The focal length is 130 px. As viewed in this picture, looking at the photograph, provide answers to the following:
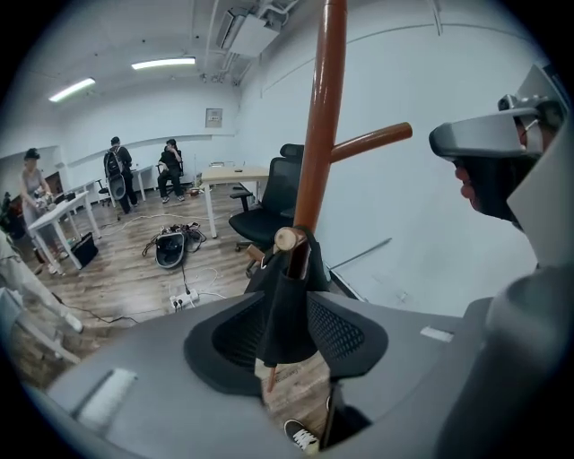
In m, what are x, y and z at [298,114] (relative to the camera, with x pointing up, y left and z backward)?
(1.291, -0.118, -1.256)

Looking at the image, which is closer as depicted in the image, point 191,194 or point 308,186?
point 308,186

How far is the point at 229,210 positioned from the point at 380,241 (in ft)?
7.51

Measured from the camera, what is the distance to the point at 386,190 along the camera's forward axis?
2.438 ft

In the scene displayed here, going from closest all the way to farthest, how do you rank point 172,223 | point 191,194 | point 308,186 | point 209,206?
point 308,186 → point 209,206 → point 172,223 → point 191,194

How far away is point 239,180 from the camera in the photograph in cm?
141.7

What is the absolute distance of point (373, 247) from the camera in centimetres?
86.1

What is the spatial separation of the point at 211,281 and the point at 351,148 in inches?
53.03

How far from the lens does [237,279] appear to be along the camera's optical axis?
1162 mm

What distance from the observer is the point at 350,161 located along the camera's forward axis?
92.1 cm

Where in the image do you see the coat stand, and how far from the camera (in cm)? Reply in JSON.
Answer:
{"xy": [316, 117], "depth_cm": 11.2}

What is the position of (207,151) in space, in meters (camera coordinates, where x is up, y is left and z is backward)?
(2.272, 2.341, -3.304)

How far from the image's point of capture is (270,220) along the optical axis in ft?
4.04

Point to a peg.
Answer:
[289, 241]

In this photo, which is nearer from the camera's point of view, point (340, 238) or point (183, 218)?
point (340, 238)

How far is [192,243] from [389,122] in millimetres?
2167

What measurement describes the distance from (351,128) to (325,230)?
90.2 cm

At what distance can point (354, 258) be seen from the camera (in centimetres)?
100.8

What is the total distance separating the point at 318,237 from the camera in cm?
135.3
